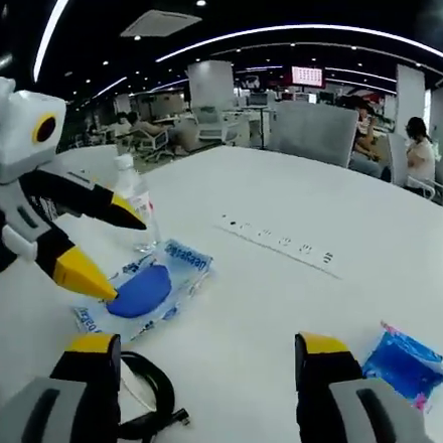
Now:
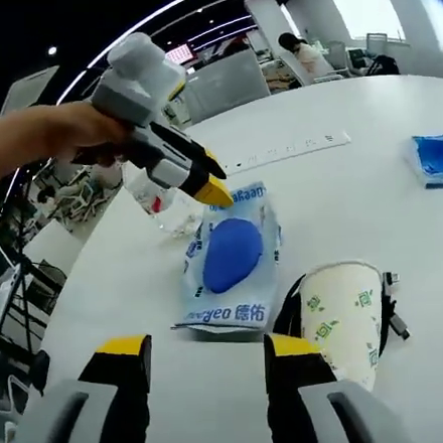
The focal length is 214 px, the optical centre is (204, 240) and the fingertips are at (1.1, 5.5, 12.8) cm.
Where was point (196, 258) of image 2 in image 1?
[125, 275]
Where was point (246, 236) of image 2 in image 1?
[155, 291]
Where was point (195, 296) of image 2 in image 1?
[99, 301]
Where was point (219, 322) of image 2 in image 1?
[84, 328]
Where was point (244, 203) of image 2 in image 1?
[185, 265]
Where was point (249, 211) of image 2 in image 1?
[180, 275]
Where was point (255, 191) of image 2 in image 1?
[199, 262]
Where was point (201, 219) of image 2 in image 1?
[152, 251]
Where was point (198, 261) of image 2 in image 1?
[123, 279]
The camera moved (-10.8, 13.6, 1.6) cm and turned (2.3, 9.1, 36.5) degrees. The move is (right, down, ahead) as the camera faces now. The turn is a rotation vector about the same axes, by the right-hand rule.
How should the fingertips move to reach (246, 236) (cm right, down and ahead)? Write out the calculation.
Match in image 1: (155, 291)
Lens distortion: small
Corrected for the turn = (155, 291) rotated by (-2.3, -9.1, -36.5) degrees = (165, 333)
Shift in y = 333 − 236 = 97 px
Pixels from centre = 333 − 240 = 93 px
Depth = (focal length × move down − pixels from centre × move ahead) ÷ shift = (214 × 13.6 − 93 × 1.6) ÷ 97 = (2910.4 − 148.8) ÷ 97 = 2761.6 ÷ 97 = 28.5 cm
Right of the camera = (x − centre x) × depth ÷ focal length = (246 − 204) × 28.5 ÷ 214 = 5.6 cm
Down from the camera = (y − centre y) × depth ÷ focal length = (236 − 240) × 28.5 ÷ 214 = -0.5 cm
From the fingertips = (right, down, depth) − fingertips = (5.6, -0.5, 28.5) − (1.1, 5.5, 12.8) = (4.5, -6.0, 15.7) cm
Would closing now pinch that exact spot? no
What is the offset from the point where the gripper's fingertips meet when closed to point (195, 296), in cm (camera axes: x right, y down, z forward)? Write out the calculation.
Match in image 1: (99, 301)
Lens distortion: too large to triangulate
Depth by eye ≈ 25.9 cm
Right of the camera ≈ -1.1 cm
Down from the camera ≈ 7.0 cm
From the fingertips = (right, down, depth) − fingertips = (-1.1, 7.0, 25.9) − (1.1, 5.5, 12.8) = (-2.2, 1.5, 13.1) cm
Would closing now pinch that exact spot? no
